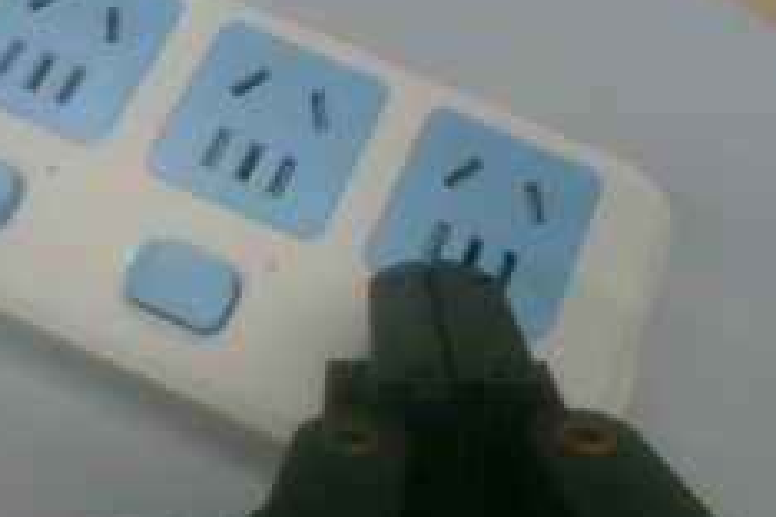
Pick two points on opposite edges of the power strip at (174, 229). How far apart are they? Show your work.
Real size ~ 7.0 cm
Opposite edges: (120, 360), (265, 14)
Size in pixels = sqrt((265 - 120)**2 + (360 - 14)**2) = 375 px
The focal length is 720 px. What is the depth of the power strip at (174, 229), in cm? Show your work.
Depth = focal length * real size / size in pixels = 720 * 7.0 / 375 = 13.4 cm
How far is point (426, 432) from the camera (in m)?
0.079
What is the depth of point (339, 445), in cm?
7.2
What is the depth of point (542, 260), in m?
0.127
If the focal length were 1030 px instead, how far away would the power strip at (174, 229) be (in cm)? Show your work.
Depth = focal length * real size / size in pixels = 1030 * 7.0 / 375 = 19.2 cm
